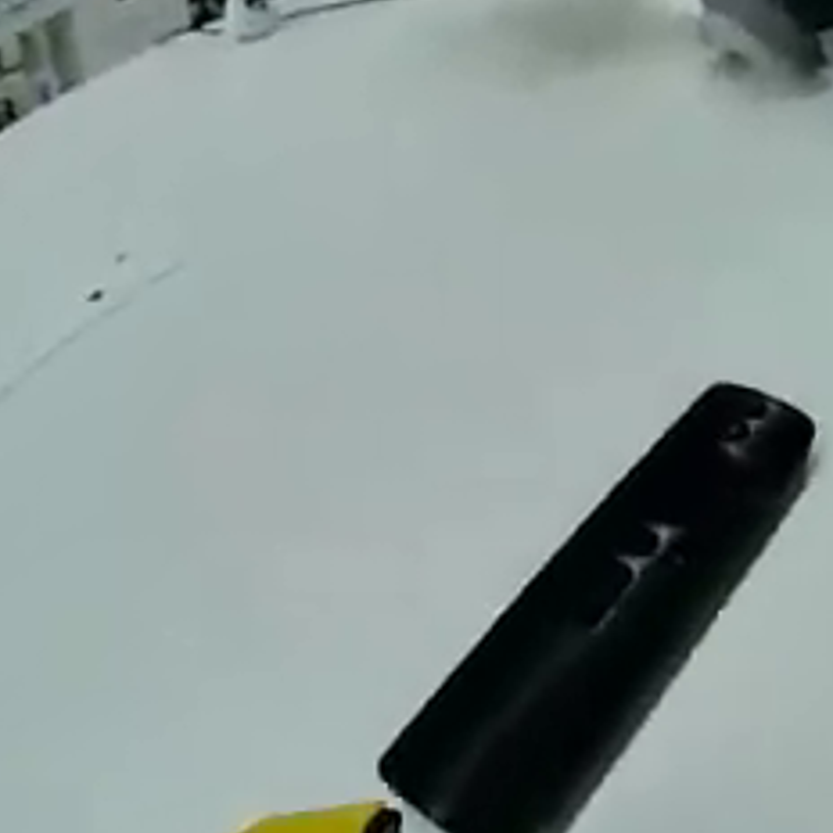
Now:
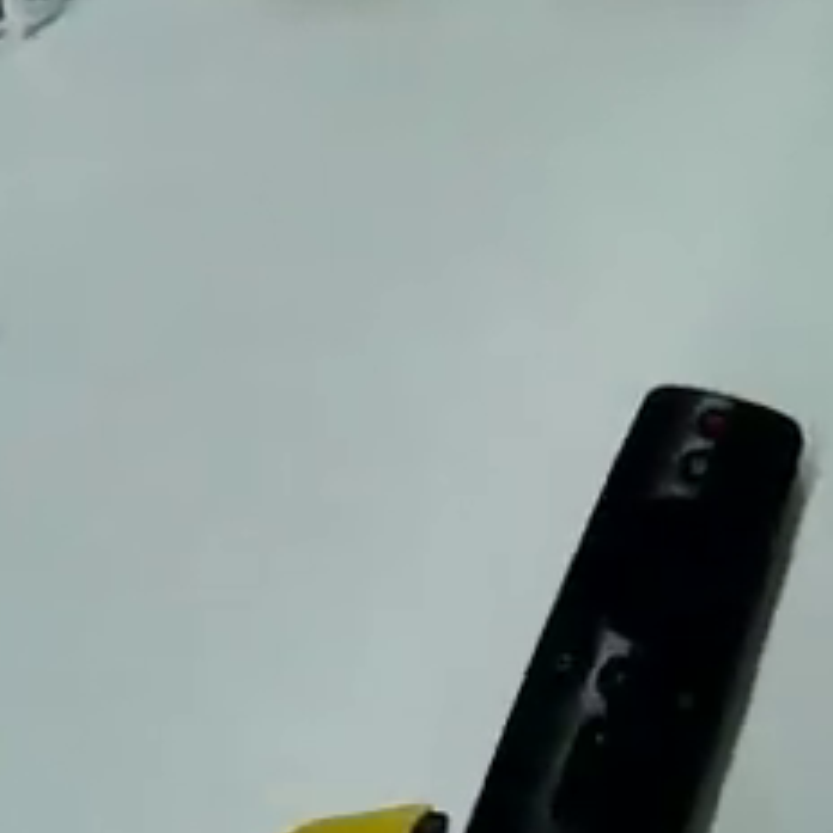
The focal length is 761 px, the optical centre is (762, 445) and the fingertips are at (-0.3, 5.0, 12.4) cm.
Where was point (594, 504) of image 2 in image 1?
[648, 451]
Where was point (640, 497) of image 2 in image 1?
[693, 448]
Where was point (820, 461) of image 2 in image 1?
[824, 456]
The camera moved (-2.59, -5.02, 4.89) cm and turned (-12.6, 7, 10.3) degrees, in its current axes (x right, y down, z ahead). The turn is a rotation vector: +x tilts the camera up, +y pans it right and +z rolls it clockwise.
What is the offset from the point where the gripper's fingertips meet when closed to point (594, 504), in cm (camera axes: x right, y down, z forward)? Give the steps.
Match in image 1: (648, 451)
Lens distortion: small
With the camera's turn undone = (648, 451) rotated by (12.6, -7, -10.3) degrees = (535, 310)
Parallax in y = 310 - 504 = -194 px
Pixels from centre = 310 - 445 = -135 px
Depth = (focal length × move down - pixels from centre × move ahead) / parallax = (761 × (-5.02) - (-135) × 4.89) / (-194) = (-3820.22 - (-660.15)) / (-194) = -3160.07 / (-194) = 16.3 cm
Right of the camera = (x - centre x) × depth / focal length = (594 - 762) × 16.3 / 761 = -3.6 cm
Down from the camera = (y - centre y) × depth / focal length = (504 - 445) × 16.3 / 761 = 1.3 cm
From the fingertips = (right, down, depth) - fingertips = (-3.6, 1.3, 16.3) - (-0.3, 5.0, 12.4) = (-3.3, -3.7, 3.9) cm
Would the fingertips close on that exact spot? no
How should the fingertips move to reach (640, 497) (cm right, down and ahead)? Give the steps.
Match in image 1: (693, 448)
Lens distortion: small
With the camera's turn undone = (693, 448) rotated by (12.6, -7, -10.3) degrees = (582, 299)
Parallax in y = 299 - 497 = -198 px
Pixels from centre = 299 - 445 = -146 px
Depth = (focal length × move down - pixels from centre × move ahead) / parallax = (761 × (-5.02) - (-146) × 4.89) / (-198) = (-3820.22 - (-713.94)) / (-198) = -3106.28 / (-198) = 15.7 cm
Right of the camera = (x - centre x) × depth / focal length = (640 - 762) × 15.7 / 761 = -2.5 cm
Down from the camera = (y - centre y) × depth / focal length = (497 - 445) × 15.7 / 761 = 1.1 cm
From the fingertips = (right, down, depth) - fingertips = (-2.5, 1.1, 15.7) - (-0.3, 5.0, 12.4) = (-2.2, -3.9, 3.3) cm
Would the fingertips close on that exact spot? no
